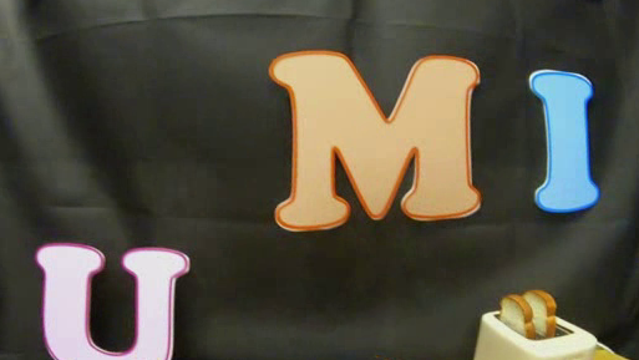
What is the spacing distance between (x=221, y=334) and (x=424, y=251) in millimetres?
360

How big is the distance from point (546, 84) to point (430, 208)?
359mm

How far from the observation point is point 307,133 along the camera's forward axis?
57.9 centimetres

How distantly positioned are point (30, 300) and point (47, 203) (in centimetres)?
20.3

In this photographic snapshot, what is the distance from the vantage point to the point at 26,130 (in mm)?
544

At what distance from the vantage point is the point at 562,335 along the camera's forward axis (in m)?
0.465

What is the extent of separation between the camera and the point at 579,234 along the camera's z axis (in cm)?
61.9

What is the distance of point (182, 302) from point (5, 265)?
338mm

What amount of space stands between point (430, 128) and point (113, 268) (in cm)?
56.6

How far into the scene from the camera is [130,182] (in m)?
0.570

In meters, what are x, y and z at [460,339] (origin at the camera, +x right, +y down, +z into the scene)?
(0.258, 0.317, 0.629)

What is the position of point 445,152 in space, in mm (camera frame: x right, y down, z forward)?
(201, -50, 611)

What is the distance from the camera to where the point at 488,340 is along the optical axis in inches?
20.87

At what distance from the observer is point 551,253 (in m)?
0.618

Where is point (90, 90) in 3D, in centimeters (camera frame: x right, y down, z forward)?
(-37.5, -17.4, 56.7)

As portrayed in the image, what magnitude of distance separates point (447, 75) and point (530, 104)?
18.0 centimetres

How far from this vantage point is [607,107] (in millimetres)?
659

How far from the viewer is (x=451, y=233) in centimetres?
62.4
